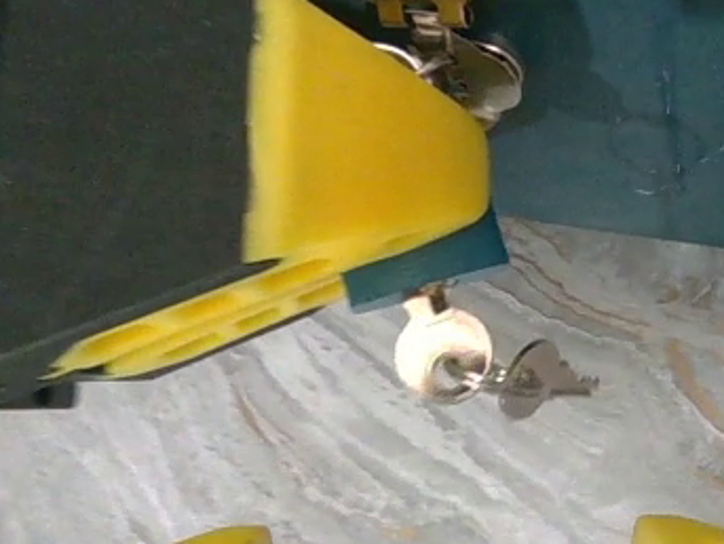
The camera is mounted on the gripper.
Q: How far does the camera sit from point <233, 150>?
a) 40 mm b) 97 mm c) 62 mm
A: b) 97 mm
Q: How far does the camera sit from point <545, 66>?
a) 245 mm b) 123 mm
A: b) 123 mm
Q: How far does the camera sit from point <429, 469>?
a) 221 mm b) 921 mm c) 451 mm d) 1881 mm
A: a) 221 mm
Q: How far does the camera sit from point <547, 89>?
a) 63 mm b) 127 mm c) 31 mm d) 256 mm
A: b) 127 mm
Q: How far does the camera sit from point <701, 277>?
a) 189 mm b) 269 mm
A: a) 189 mm
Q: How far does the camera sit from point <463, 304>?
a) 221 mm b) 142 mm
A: a) 221 mm
